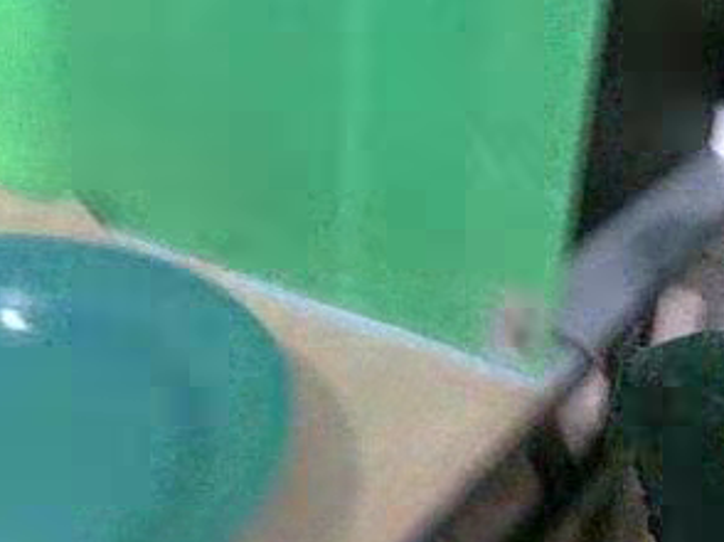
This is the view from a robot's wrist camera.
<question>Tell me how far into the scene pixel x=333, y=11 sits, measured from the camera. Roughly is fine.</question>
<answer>~0.33 m</answer>
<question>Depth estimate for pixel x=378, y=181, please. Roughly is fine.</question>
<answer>~0.34 m</answer>
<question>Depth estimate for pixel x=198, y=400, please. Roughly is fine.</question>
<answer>~0.29 m</answer>
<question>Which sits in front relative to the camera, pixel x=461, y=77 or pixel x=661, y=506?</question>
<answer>pixel x=661, y=506</answer>
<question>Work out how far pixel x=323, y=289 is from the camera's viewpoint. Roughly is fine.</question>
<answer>~0.37 m</answer>
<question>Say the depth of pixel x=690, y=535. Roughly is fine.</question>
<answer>~0.09 m</answer>
